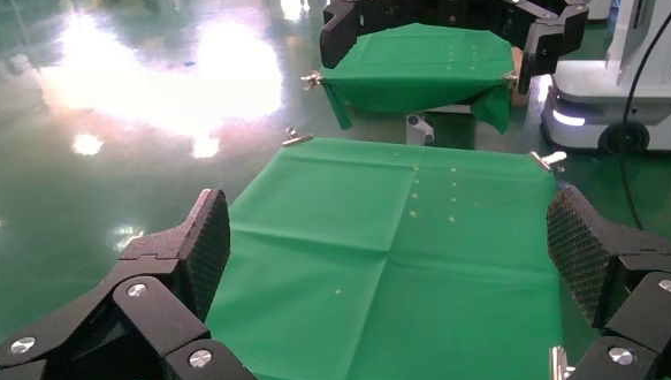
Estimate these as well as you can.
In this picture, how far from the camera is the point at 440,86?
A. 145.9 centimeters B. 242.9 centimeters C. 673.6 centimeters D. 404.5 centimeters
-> A. 145.9 centimeters
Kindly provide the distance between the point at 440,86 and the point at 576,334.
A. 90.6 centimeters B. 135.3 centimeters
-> A. 90.6 centimeters
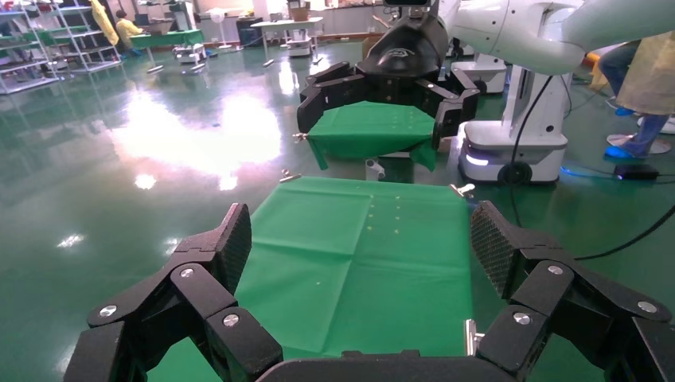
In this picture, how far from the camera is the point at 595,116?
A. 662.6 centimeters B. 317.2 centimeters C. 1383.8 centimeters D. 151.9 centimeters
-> B. 317.2 centimeters
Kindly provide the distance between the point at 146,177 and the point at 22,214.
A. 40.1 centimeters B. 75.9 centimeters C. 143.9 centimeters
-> B. 75.9 centimeters
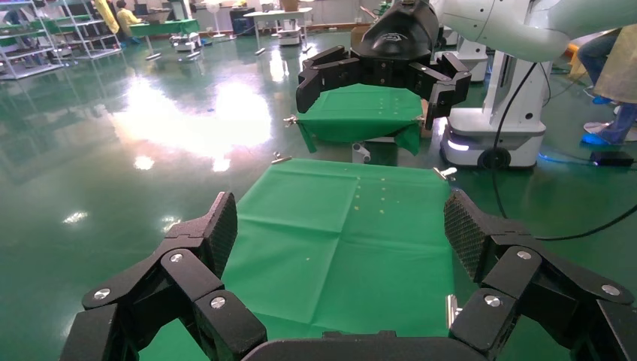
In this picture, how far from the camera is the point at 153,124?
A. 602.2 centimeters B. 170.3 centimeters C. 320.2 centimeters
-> C. 320.2 centimeters
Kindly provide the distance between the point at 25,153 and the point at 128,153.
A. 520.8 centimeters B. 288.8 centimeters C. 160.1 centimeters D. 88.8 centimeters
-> D. 88.8 centimeters
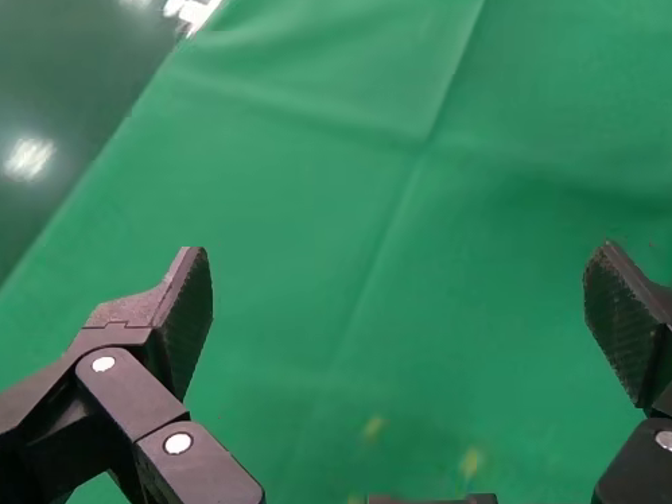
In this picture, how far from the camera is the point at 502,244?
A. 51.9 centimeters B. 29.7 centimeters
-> A. 51.9 centimeters
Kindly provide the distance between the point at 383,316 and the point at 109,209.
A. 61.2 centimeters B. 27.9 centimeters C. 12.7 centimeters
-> B. 27.9 centimeters
